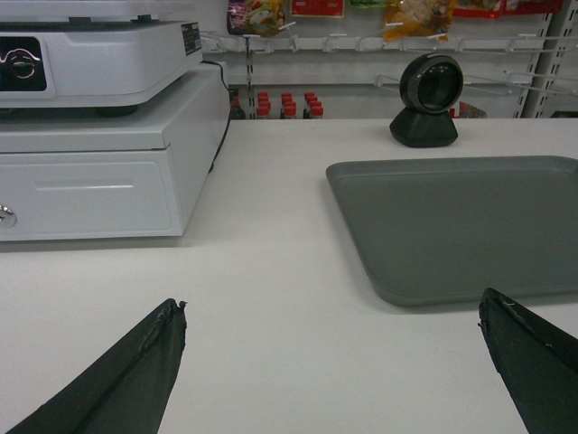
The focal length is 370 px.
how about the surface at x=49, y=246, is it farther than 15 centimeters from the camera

yes

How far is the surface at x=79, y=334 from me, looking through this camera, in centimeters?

~25.4 centimeters

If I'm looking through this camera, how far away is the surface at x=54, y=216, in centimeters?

~31.6 centimeters

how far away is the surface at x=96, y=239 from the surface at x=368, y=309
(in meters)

~0.267 meters

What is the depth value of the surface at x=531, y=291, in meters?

~0.274 meters

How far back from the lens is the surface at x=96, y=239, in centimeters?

~35.5 centimeters

